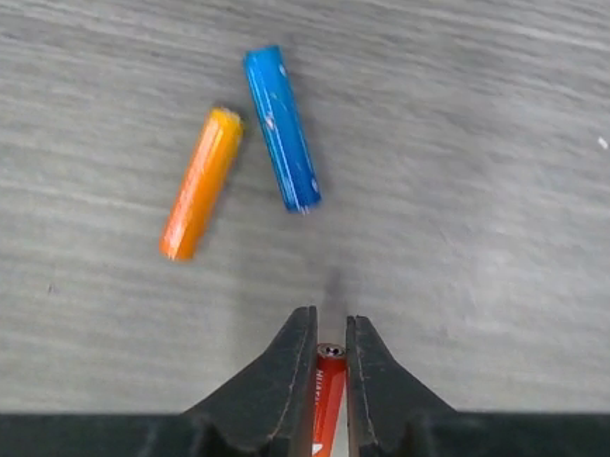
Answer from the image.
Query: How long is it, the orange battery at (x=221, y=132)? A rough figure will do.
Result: I make the orange battery at (x=221, y=132) about 42mm.
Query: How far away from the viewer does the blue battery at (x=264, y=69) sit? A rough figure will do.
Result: 139mm from the camera.
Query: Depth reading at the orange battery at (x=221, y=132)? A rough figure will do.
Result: 142mm or so.
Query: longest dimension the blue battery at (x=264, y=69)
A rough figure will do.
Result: It's about 43mm long.
